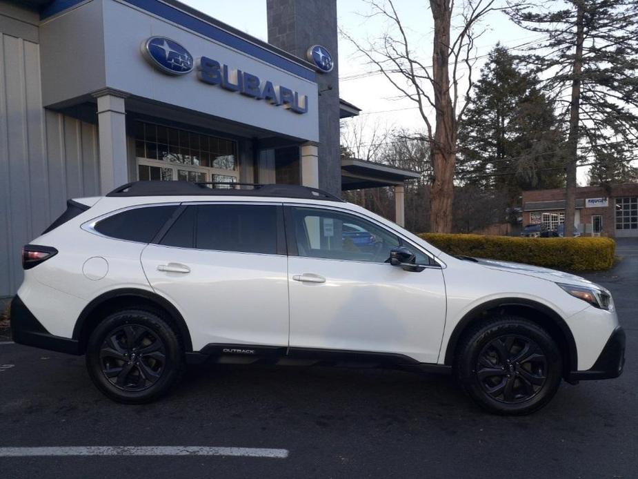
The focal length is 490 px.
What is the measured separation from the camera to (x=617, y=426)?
3729 millimetres

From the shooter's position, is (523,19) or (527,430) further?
(523,19)

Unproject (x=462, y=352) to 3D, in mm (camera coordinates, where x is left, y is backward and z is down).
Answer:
(-1111, -3828, 873)

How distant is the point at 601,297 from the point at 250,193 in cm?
297

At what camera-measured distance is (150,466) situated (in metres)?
3.14

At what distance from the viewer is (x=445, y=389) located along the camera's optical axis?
4.54 m

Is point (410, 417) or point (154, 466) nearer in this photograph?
point (154, 466)

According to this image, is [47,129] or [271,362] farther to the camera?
[47,129]

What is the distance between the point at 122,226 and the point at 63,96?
5.60 m

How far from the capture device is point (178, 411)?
4016 mm

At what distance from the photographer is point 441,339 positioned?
3834 mm

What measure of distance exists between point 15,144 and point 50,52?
5.72 ft

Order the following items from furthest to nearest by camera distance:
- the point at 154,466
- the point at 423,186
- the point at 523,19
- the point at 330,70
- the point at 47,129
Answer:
the point at 423,186 → the point at 523,19 → the point at 330,70 → the point at 47,129 → the point at 154,466

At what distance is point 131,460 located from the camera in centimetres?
322

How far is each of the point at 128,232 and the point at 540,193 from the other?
46.5m

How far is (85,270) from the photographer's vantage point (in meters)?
4.01

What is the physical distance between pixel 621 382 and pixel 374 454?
9.45 feet

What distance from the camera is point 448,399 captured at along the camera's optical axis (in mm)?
4289

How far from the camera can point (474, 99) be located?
150 ft

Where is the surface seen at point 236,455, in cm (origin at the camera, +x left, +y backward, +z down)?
(54, -328, 143)

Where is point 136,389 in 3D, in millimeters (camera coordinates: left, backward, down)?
(1507, -4094, 1242)

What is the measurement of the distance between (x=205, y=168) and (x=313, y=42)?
5061 mm

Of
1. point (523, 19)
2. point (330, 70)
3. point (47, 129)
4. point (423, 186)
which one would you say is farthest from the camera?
point (423, 186)
